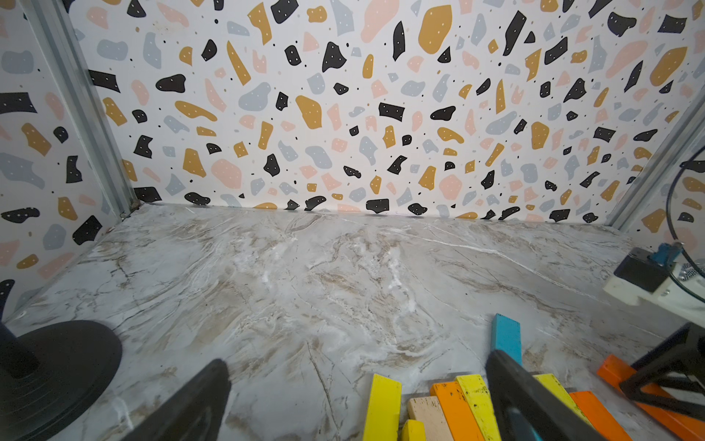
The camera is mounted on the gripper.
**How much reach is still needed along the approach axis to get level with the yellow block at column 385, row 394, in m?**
0.086 m

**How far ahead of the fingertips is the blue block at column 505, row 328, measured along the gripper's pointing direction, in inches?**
6.7 in

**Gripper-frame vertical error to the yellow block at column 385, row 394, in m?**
down 0.156 m

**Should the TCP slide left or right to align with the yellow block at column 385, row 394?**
right

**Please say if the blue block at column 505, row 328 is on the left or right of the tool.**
right

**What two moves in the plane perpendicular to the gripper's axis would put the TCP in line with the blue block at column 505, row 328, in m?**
right 0.205 m / down 0.166 m

